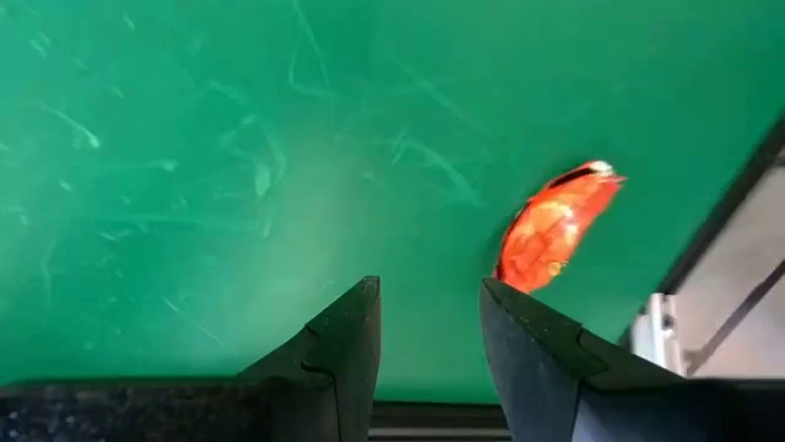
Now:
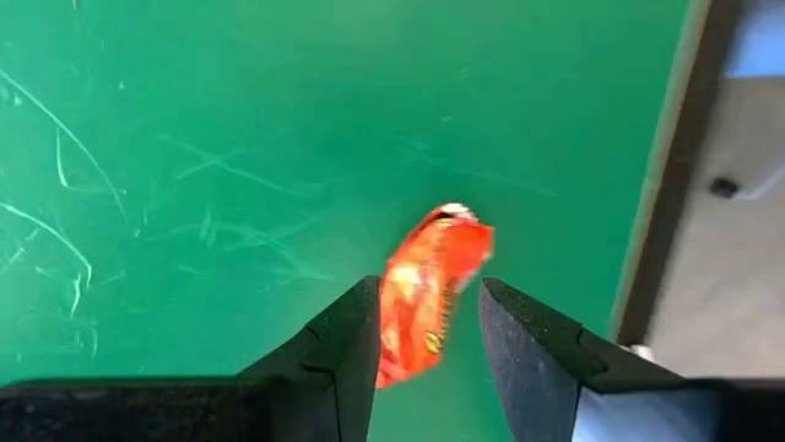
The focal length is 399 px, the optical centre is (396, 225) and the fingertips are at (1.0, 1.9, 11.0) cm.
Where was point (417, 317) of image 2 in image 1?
[549, 247]
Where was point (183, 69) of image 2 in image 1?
out of view
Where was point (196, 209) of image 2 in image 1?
[396, 125]
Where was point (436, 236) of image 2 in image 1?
[583, 187]
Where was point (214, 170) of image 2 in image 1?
[421, 93]
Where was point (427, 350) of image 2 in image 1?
[548, 274]
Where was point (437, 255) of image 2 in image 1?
[578, 200]
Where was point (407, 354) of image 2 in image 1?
[536, 276]
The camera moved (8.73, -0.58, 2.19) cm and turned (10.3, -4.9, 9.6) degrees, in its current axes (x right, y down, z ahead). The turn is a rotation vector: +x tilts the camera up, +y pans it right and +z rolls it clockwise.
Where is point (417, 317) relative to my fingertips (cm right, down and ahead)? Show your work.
Same point in image 1: (549, 247)
Lens distortion: small
Corrected for the turn = (549, 247) rotated by (-10.3, 4.9, -9.6) degrees = (601, 292)
Shift in x = 601 − 417 = 184 px
Pixels from centre = 601 − 396 = 205 px
Depth = (focal length × move right − pixels from centre × move ahead) ÷ shift = (399 × 8.73 − 205 × 2.19) ÷ 184 = (3483.27 − 448.95) ÷ 184 = 3034.32 ÷ 184 = 16.5 cm
Right of the camera = (x − centre x) × depth ÷ focal length = (417 − 396) × 16.5 ÷ 399 = 0.9 cm
Down from the camera = (y − centre y) × depth ÷ focal length = (317 − 225) × 16.5 ÷ 399 = 3.8 cm
From the fingertips = (right, down, depth) − fingertips = (0.9, 3.8, 16.5) − (1.0, 1.9, 11.0) = (-0.1, 1.9, 5.5) cm
Is that point where the fingertips would close? no
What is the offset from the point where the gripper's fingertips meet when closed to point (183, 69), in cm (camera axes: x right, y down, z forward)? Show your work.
Same point in image 1: out of view, so can't triangulate
Estimated depth ≈ 13.8 cm
Right of the camera = (x − centre x) × depth ÷ focal length = (183 − 396) × 13.8 ÷ 399 = -7.4 cm
Down from the camera = (y − centre y) × depth ÷ focal length = (69 − 225) × 13.8 ÷ 399 = -5.4 cm
From the fingertips = (right, down, depth) − fingertips = (-7.4, -5.4, 13.8) − (1.0, 1.9, 11.0) = (-8.4, -7.3, 2.8) cm
Is that point where the fingertips would close? no
